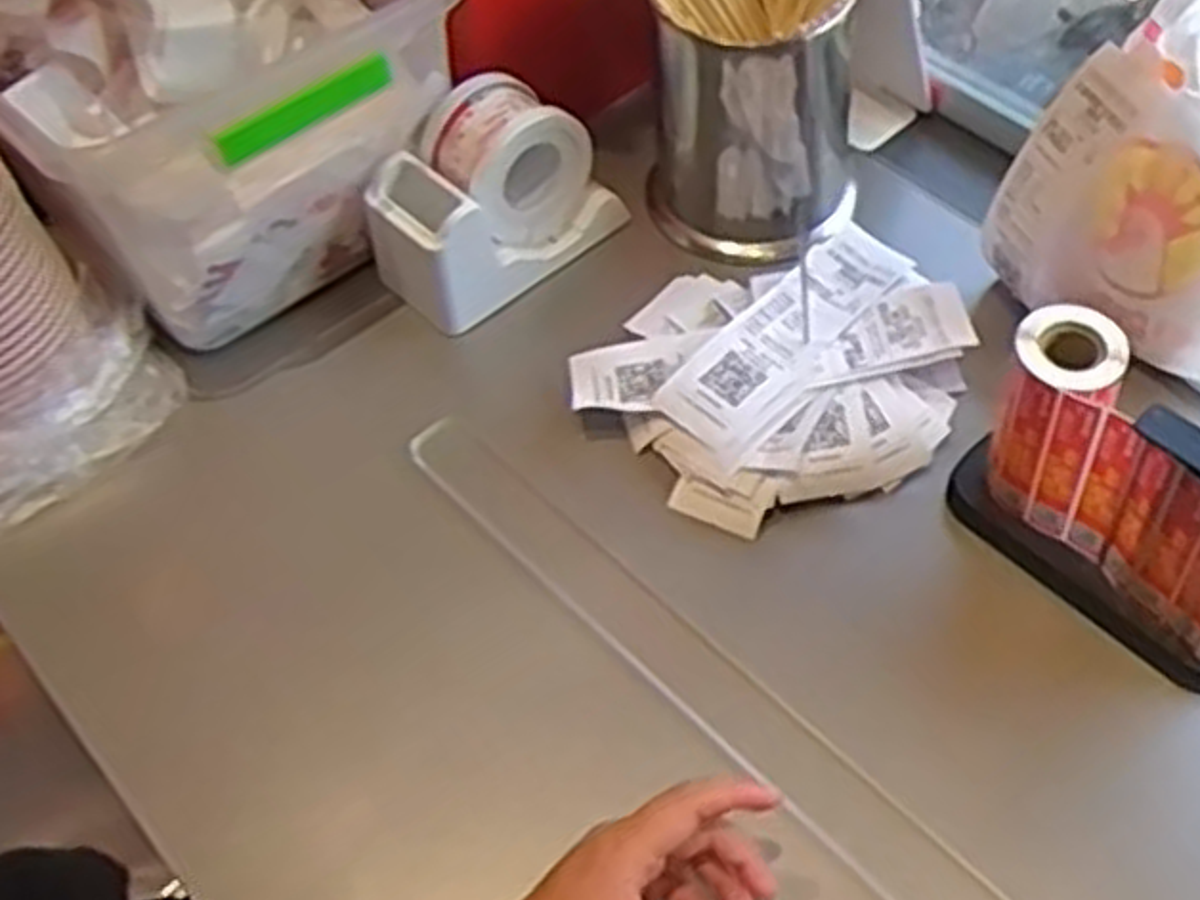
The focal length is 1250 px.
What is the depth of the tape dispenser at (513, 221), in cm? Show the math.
Endpoints: (379, 276), (589, 132)
True span: about 16.4 cm
Span in the image = sqrt((589 - 379)^2 + (276 - 132)^2) = 255 px
Depth = focal length * true span / span in the image = 1250 * 16.4 / 255 = 80.4 cm
